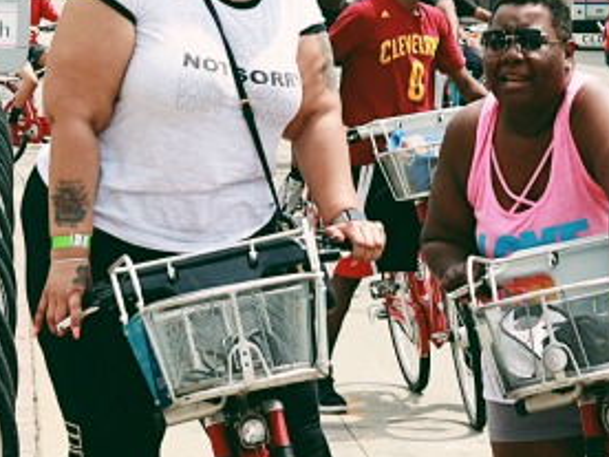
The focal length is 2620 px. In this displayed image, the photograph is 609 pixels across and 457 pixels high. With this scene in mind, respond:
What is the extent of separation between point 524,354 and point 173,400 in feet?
2.38

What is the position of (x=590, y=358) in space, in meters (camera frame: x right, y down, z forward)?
(0.57, 0.26, 5.23)

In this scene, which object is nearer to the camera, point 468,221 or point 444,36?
point 468,221

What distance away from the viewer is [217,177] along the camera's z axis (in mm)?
5487

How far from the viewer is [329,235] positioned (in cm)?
540

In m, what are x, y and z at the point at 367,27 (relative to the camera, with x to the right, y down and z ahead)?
(0.28, -0.89, 11.64)

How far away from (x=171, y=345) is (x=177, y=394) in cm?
10

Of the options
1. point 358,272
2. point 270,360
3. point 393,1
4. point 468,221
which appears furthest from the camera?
point 393,1

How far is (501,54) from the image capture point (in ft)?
18.7

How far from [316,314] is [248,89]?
2.19 feet

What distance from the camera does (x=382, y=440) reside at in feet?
33.5

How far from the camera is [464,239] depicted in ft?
19.5

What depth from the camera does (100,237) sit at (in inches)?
218

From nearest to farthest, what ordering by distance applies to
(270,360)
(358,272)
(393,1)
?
(270,360)
(358,272)
(393,1)

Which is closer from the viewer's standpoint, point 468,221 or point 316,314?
point 316,314

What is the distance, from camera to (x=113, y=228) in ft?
18.1

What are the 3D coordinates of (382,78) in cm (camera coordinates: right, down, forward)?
(35, -67, 1171)

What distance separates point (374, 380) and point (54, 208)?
21.4 ft

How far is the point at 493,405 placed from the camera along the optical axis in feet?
18.5

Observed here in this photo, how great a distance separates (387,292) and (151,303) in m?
6.39

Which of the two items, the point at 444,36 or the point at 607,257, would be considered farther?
the point at 444,36

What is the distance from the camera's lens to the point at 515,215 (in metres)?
5.77

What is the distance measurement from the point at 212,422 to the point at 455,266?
0.69 metres
